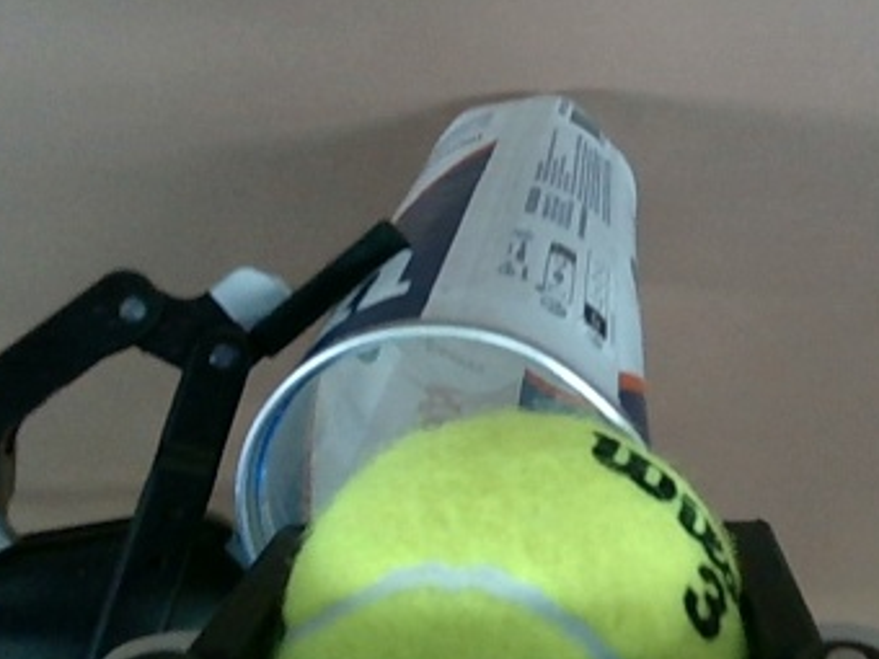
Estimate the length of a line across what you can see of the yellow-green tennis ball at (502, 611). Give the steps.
Real size ≈ 5.8 cm
Edges: (285, 611), (738, 611)
Apparent size = 738 - 285 = 453 px
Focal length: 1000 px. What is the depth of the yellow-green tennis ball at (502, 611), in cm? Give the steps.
Depth = focal length × real size / apparent size = 1000 × 5.8 / 453 = 12.8 cm
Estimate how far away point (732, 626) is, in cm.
12.7
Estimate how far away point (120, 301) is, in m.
0.205
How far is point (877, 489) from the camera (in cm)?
41.5
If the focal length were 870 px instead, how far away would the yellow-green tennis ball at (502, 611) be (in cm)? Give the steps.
Depth = focal length × real size / apparent size = 870 × 5.8 / 453 = 11.1 cm
